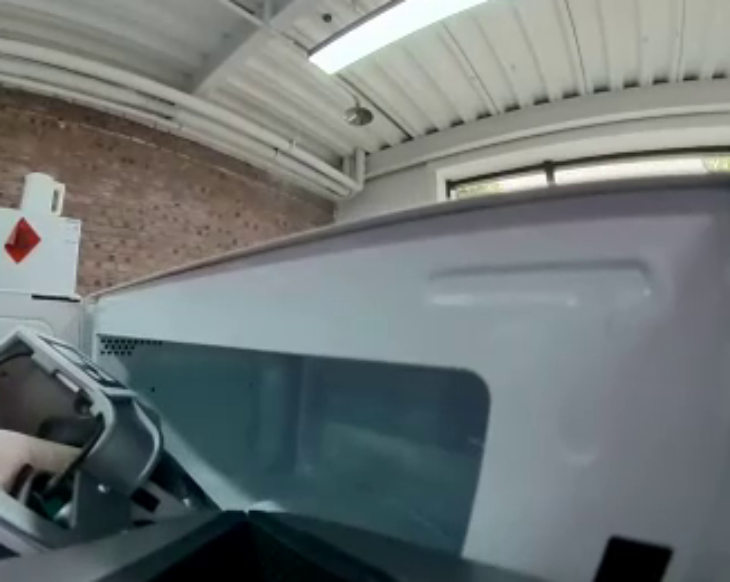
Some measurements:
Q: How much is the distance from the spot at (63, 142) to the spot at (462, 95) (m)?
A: 2.73 m
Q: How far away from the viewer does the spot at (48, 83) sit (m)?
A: 1.24 m
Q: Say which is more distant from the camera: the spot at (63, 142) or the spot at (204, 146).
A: The spot at (204, 146)
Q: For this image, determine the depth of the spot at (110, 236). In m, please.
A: 1.68 m
